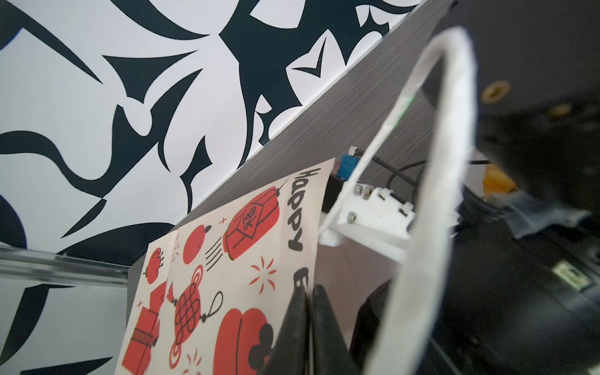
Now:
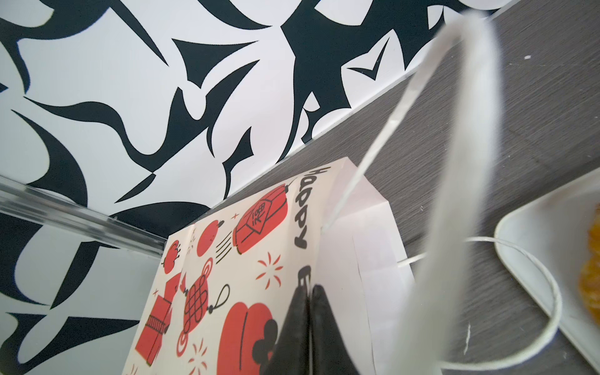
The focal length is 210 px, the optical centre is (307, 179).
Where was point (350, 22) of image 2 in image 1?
[287, 25]
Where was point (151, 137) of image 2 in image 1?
[94, 160]
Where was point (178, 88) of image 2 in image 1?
[118, 106]
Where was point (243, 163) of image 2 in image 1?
[203, 174]
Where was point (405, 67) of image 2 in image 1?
[345, 63]
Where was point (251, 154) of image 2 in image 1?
[210, 163]
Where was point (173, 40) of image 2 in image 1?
[104, 57]
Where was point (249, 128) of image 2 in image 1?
[203, 138]
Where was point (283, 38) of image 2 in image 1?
[224, 45]
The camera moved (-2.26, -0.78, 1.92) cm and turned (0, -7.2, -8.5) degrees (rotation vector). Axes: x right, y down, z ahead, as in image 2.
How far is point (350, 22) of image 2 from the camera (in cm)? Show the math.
In image 1: (287, 25)
Lens distortion: small, but non-square pixels can throw off triangulation
Estimated depth ~ 33.9 cm
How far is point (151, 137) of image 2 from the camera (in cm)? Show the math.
In image 1: (94, 160)
Lens distortion: small
With the camera's turn undone = (94, 160) rotated by (0, 7.2, 8.5) degrees = (146, 136)
Disparity in x = 146 - 151 = -5 px, too small to triangulate
Estimated depth ~ 35.6 cm
